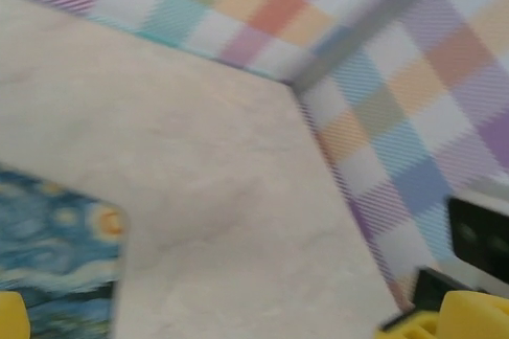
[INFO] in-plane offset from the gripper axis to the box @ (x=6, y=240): left by 5.8 inches, then down by 3.7 inches
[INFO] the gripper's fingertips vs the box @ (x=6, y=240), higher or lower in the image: lower
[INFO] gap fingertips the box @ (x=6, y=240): 9.1 inches
